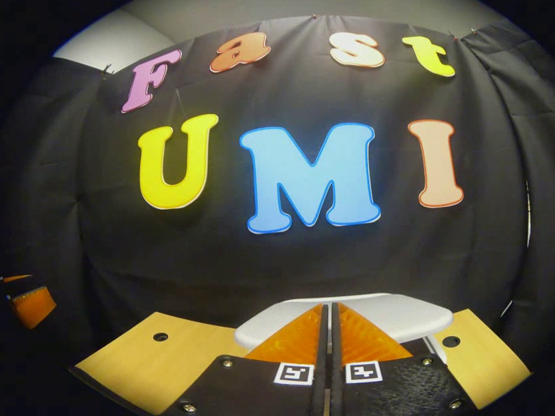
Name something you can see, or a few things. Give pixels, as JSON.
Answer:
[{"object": "lid", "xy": [394, 317]}, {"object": "table", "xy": [175, 362]}]

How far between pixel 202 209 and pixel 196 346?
1.449 feet

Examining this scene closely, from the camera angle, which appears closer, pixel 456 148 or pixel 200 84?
pixel 456 148

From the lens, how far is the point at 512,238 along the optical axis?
38.4 centimetres

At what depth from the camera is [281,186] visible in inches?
20.49

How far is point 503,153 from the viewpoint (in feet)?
1.263

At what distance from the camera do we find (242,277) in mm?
553

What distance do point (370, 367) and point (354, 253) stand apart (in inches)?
19.13

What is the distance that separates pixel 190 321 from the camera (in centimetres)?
57.5

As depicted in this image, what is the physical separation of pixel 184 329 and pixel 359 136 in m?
0.827

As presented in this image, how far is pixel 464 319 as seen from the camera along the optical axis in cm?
36.1

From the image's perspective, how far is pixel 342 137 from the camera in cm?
49.5

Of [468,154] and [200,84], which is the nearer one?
[468,154]

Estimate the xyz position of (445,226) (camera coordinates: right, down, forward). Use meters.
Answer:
(0.474, 0.060, 0.465)

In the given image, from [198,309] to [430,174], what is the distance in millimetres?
853

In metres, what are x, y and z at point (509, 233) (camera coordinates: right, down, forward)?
(0.781, 0.097, 0.391)

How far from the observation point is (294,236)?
0.524 m
